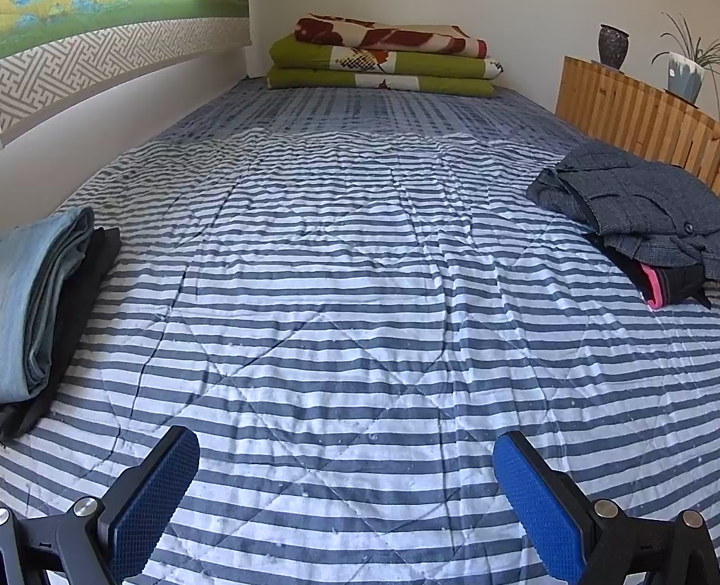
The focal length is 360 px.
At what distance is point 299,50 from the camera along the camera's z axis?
1115mm

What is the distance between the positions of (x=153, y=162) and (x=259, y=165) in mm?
278

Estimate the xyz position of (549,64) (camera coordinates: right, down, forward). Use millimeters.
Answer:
(951, -1155, 1344)

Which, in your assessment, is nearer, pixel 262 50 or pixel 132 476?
pixel 132 476

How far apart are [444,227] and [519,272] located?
4.25 inches

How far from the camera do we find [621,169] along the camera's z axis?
1.442 ft

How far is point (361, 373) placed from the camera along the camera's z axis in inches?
10.82

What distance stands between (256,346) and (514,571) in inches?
10.31

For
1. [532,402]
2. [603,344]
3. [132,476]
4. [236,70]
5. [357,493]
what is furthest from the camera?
[236,70]

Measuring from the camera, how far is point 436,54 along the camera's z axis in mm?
1118

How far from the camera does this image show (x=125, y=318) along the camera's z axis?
1.026 feet

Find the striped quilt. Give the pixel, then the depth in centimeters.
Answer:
(345, 306), 33.1 centimeters

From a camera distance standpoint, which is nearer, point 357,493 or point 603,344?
point 357,493

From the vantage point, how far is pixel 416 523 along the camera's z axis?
0.188 meters

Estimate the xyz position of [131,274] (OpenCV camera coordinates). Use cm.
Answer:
(-26.8, -2.6, 36.1)

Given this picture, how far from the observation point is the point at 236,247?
0.399 metres

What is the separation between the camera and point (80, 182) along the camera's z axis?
22.52 inches

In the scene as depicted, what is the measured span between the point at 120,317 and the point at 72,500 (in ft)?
0.642
